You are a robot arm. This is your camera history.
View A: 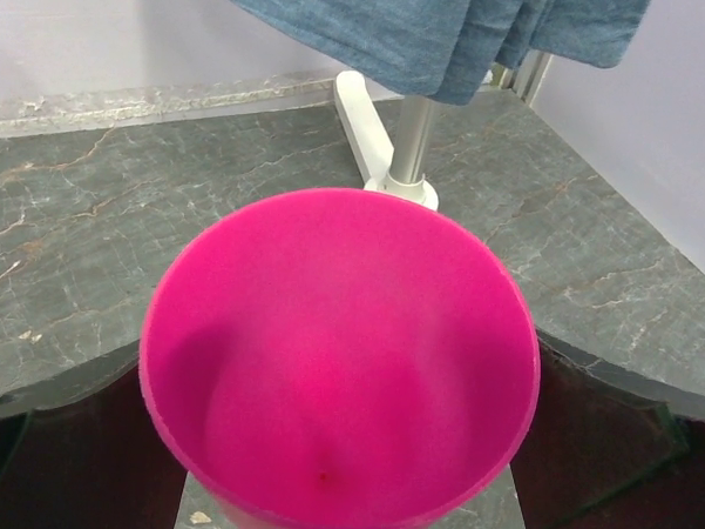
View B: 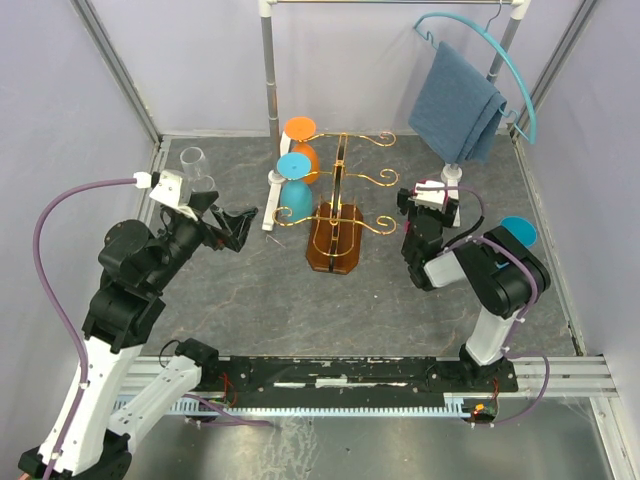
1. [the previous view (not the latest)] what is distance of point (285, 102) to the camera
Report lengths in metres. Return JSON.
{"value_m": 0.451}
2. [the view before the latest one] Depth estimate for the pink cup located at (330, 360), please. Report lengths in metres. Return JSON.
{"value_m": 0.139}
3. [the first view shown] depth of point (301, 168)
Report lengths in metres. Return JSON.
{"value_m": 0.390}
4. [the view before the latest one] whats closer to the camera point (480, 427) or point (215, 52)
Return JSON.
{"value": "point (480, 427)"}
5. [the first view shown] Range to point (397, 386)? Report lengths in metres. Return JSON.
{"value_m": 0.138}
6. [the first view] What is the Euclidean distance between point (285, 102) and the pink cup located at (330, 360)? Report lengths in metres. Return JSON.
{"value_m": 0.369}
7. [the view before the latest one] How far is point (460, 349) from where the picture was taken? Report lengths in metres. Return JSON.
{"value_m": 0.124}
